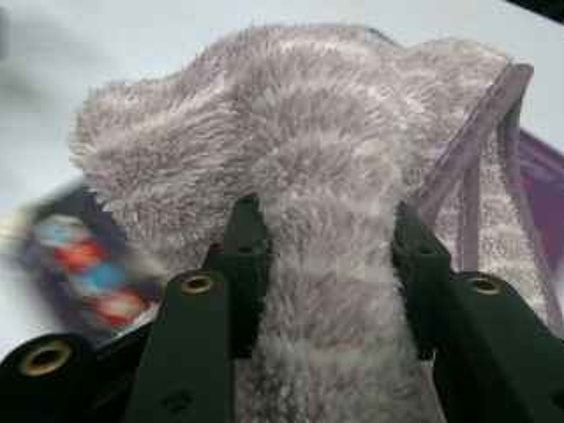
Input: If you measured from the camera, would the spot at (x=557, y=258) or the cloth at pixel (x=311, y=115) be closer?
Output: cloth at pixel (x=311, y=115)
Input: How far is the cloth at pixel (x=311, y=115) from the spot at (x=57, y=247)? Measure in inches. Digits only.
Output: 5.7
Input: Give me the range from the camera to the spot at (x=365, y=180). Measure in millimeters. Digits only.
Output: 65
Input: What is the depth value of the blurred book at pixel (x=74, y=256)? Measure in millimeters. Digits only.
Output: 165
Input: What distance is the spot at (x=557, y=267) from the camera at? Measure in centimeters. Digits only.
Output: 18.7
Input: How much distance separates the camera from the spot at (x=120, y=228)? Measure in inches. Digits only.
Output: 6.9
